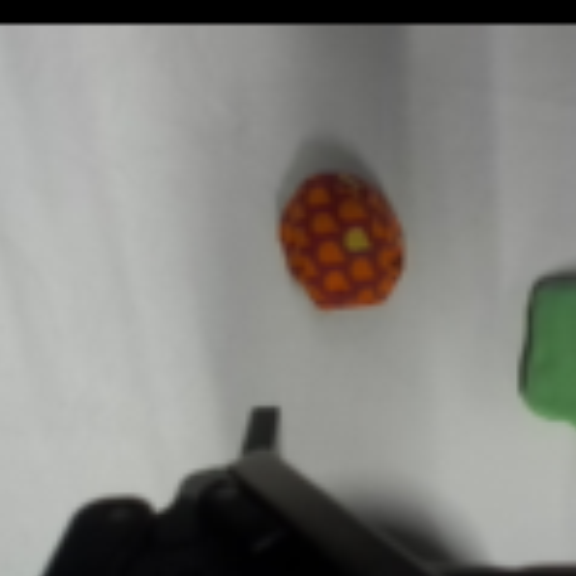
- larger camera distance the ball or pixel column 438, row 278: Pixel column 438, row 278.
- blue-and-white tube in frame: False.
- depth of pixel column 321, row 457: 35.4cm.
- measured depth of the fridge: No fridge in this image.
